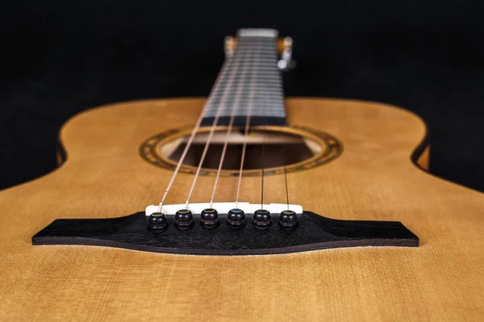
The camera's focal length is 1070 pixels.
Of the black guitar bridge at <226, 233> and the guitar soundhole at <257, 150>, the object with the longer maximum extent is the black guitar bridge.
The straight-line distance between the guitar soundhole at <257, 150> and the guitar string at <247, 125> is one inch.
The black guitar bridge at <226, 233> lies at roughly twenty-one inches from the camera.
